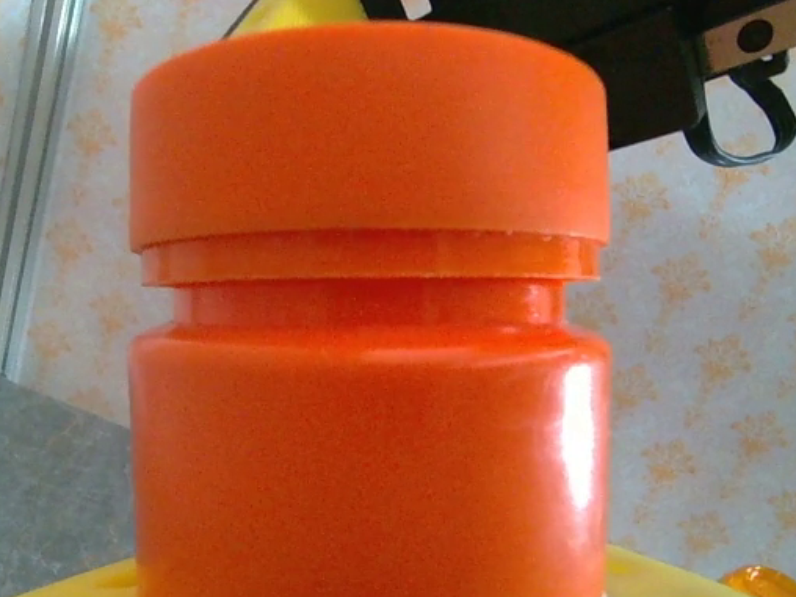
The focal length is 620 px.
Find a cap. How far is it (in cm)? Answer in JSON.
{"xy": [289, 149], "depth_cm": 4.7}
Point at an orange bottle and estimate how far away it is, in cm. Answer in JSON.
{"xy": [369, 201], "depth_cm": 4.7}
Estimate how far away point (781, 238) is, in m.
0.60
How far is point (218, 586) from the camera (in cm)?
5.1
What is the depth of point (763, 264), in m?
0.60
